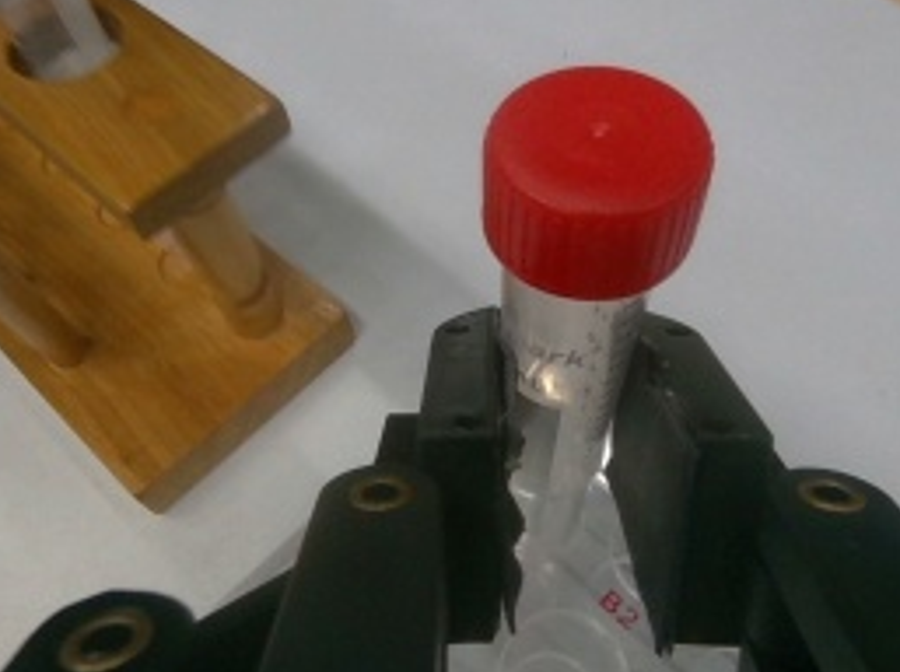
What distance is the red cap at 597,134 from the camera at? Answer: 55 millimeters
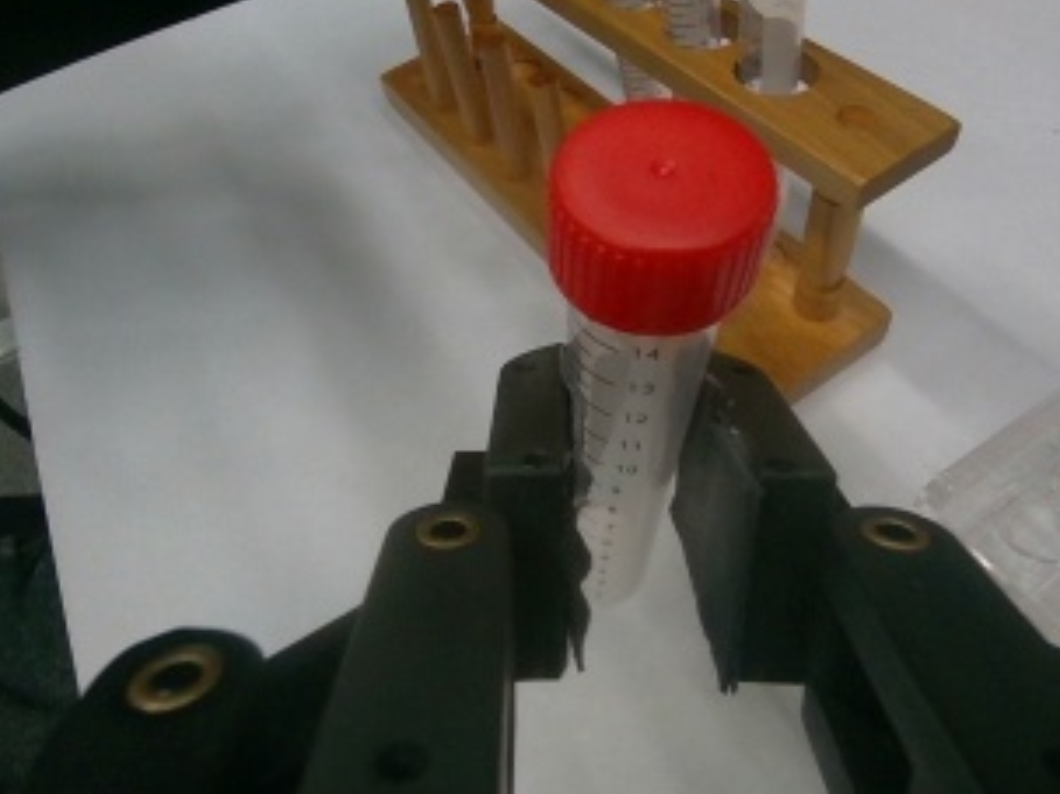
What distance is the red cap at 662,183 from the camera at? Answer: 54 millimeters
